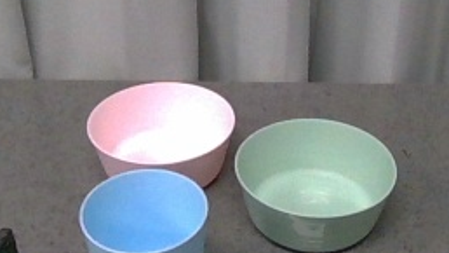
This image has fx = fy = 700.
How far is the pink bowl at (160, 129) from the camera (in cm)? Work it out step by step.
Actual span ≈ 11.6 cm
Edges: (88, 121), (228, 139)
Span in the image = √((228 − 88)² + (139 − 121)²) = 141 px
Depth = focal length × actual span ÷ span in the image = 700 × 11.6 ÷ 141 = 57.6 cm
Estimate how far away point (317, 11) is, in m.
0.715
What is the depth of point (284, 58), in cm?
70.4
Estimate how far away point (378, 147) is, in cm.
53.1
